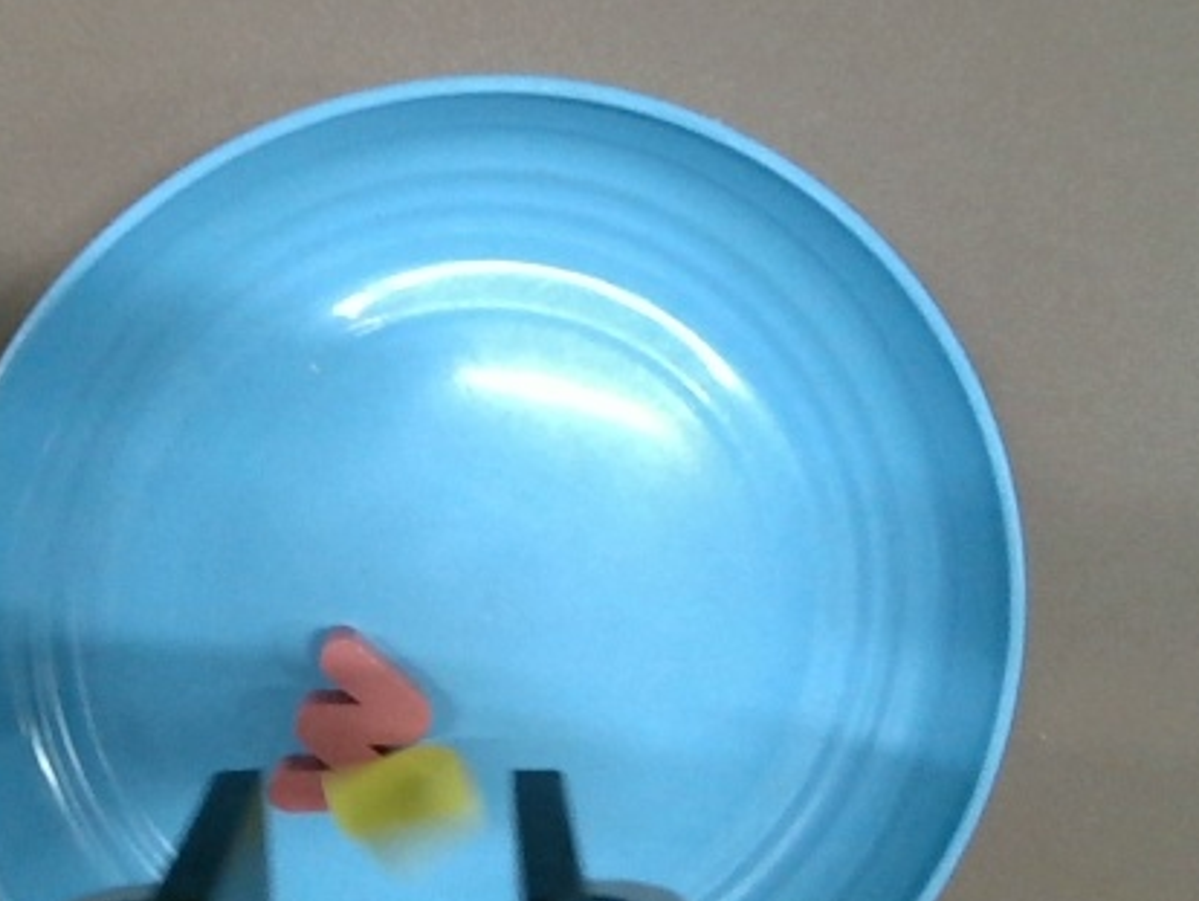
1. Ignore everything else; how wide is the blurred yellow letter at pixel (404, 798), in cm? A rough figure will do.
3 cm
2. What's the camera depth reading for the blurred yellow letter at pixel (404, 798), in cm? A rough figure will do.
21 cm
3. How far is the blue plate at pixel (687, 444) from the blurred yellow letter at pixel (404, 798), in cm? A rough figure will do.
9 cm
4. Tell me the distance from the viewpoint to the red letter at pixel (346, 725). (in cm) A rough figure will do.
21 cm
